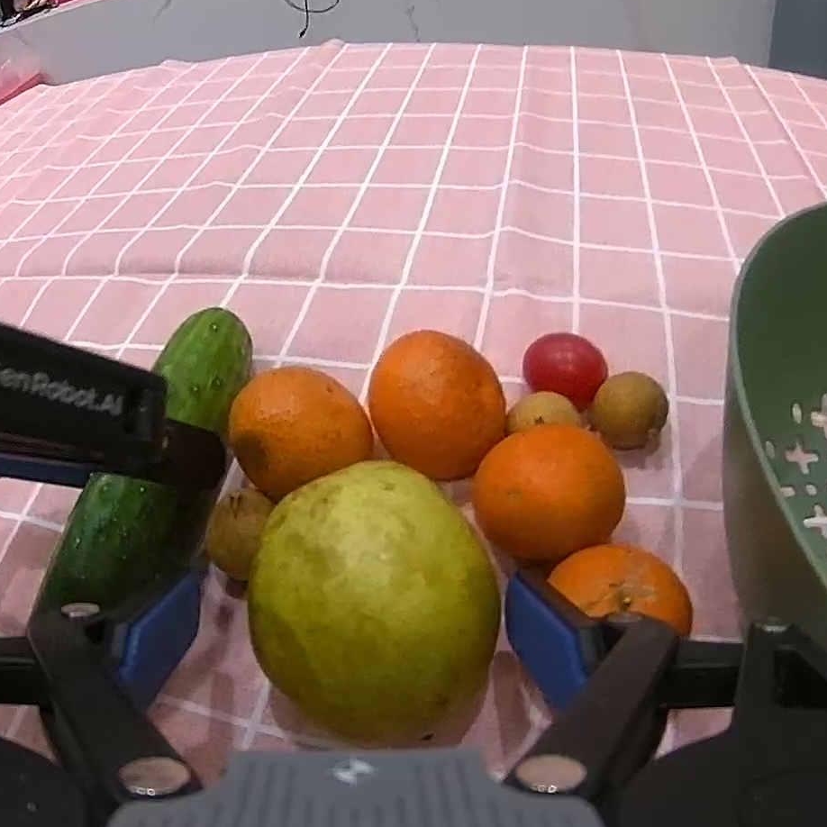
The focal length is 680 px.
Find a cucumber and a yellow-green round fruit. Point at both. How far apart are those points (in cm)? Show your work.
Cucumber: pixel (131, 536), depth ≈ 18.1 cm
Yellow-green round fruit: pixel (371, 585), depth ≈ 14.7 cm
Difference in the image plane ≈ 6.7 cm
Depth difference = 18.1 - 14.7 = 3.4 cm
Total distance = √(difference in the image plane² + depth difference²) = √(6.7² + 3.4²) = 7.5 cm
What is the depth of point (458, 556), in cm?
15.4
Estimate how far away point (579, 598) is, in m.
0.159
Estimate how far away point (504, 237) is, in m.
0.309
